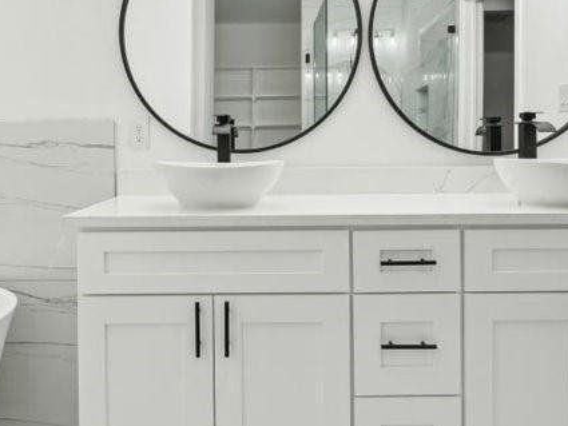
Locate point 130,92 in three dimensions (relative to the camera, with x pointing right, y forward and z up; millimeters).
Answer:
(-542, 2510, 424)

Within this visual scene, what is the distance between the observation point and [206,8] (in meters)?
2.47

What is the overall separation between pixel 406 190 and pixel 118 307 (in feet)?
3.67

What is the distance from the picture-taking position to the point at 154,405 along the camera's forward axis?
6.46 feet

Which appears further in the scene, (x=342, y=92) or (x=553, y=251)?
(x=342, y=92)

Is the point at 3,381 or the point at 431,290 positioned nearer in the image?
the point at 431,290

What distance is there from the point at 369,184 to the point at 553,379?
34.8 inches

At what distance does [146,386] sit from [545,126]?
55.3 inches

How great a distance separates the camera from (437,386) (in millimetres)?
1987

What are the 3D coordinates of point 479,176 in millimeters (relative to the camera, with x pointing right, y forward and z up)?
(686, 2569, 130)

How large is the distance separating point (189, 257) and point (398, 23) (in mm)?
1164

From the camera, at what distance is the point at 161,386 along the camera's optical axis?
6.45 feet

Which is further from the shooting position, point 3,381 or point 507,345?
point 3,381

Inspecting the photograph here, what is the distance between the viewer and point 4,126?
249 cm

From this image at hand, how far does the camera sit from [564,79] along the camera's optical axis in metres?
2.54

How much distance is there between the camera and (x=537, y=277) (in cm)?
198

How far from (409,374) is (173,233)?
2.41 feet

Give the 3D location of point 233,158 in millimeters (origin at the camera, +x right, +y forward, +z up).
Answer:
(-180, 2539, 194)

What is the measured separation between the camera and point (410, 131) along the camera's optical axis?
8.39 feet

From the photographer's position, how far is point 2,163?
251 cm

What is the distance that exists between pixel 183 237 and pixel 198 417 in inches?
18.9
